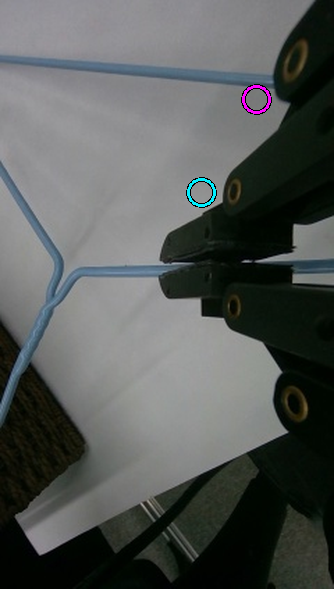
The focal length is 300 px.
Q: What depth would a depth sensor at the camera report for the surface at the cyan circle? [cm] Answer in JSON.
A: {"estimate_cm": 16.3}
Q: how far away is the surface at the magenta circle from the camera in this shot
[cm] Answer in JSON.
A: {"estimate_cm": 14.1}
